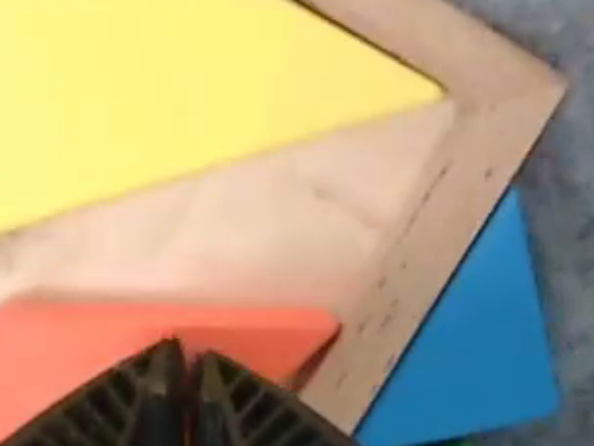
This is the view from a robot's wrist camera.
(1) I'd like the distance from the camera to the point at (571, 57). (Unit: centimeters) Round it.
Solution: 13 centimetres
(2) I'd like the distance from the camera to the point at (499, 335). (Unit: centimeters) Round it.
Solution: 13 centimetres
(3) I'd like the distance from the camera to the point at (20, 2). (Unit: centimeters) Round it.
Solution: 12 centimetres
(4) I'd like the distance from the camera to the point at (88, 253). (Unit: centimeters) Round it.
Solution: 13 centimetres
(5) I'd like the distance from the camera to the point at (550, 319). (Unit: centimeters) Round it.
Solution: 14 centimetres
